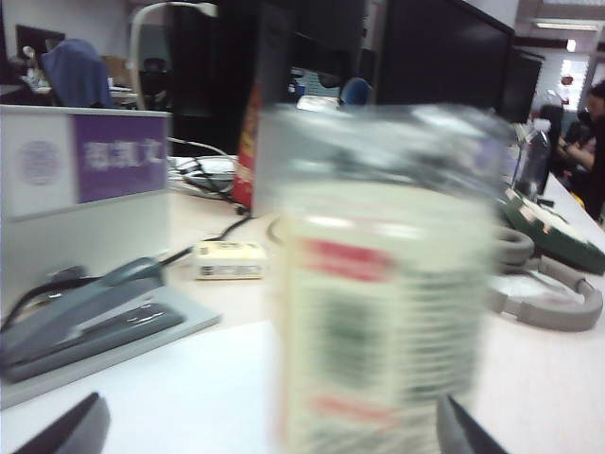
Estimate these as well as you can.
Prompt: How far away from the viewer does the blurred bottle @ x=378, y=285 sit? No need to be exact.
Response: Depth: 0.10m.

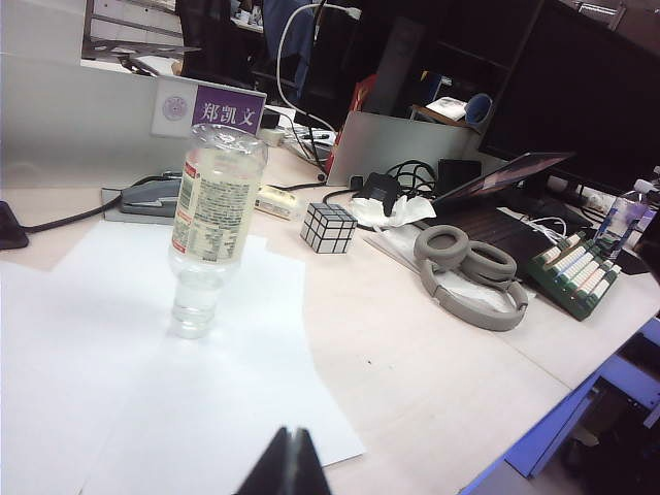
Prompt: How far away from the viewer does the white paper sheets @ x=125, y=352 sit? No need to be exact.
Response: Depth: 0.41m.

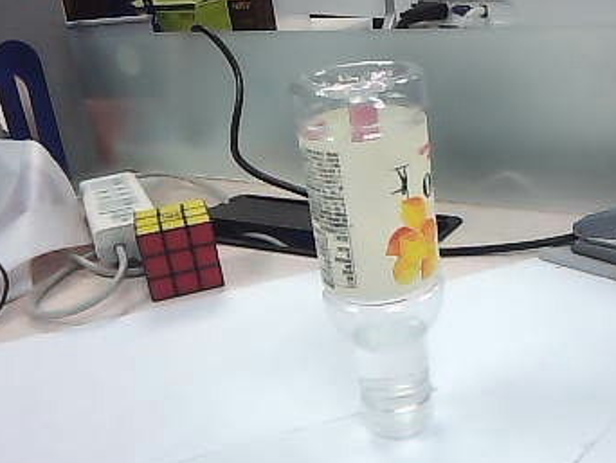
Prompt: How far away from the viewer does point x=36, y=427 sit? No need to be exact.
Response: Depth: 0.52m.

